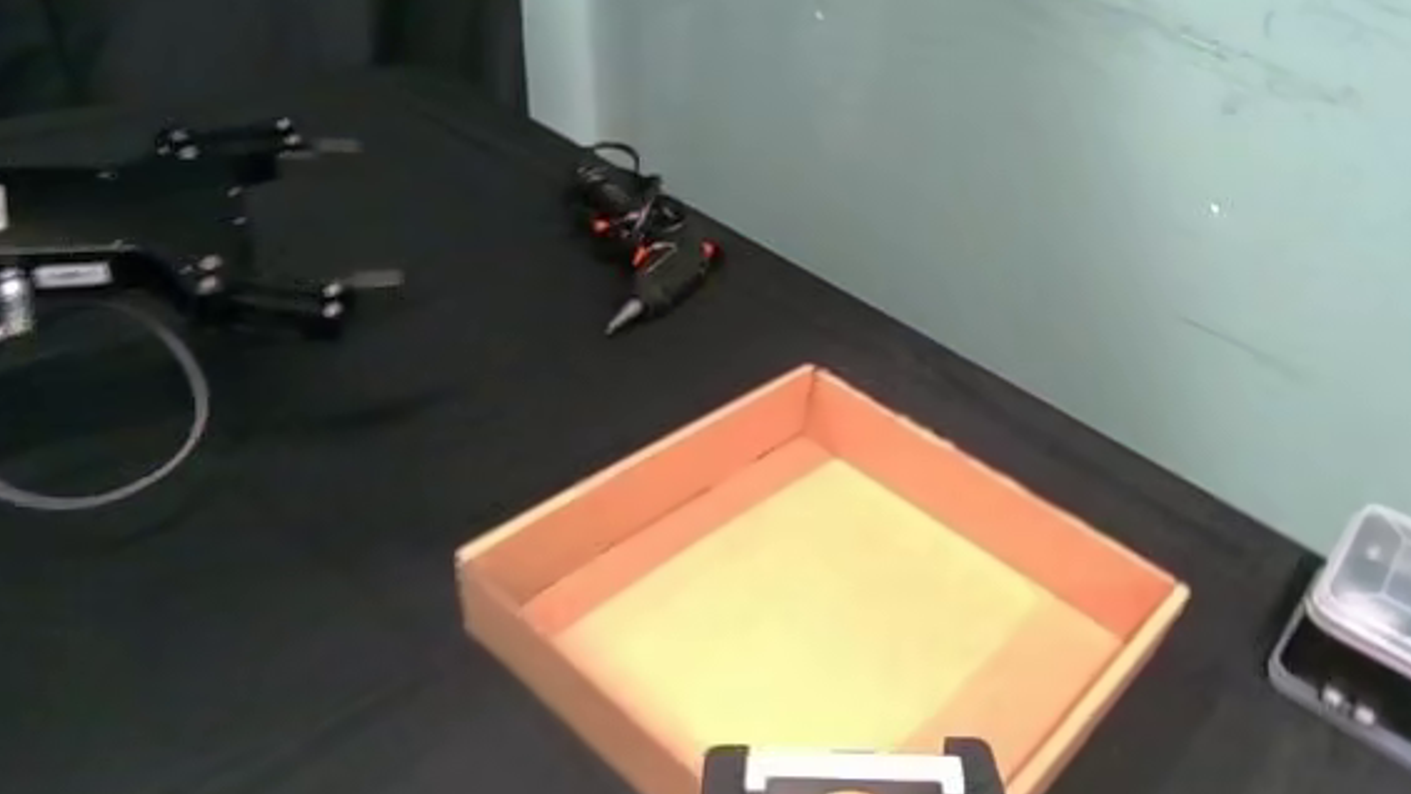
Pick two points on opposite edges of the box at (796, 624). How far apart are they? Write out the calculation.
Physical size ≈ 20.5 cm
Edge pixels: (572, 489), (1053, 780)
Size in the image = √((1053 - 572)² + (780 - 489)²) = 562 px
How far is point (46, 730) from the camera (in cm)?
32.2
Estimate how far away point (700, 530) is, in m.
0.434
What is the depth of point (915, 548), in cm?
44.3
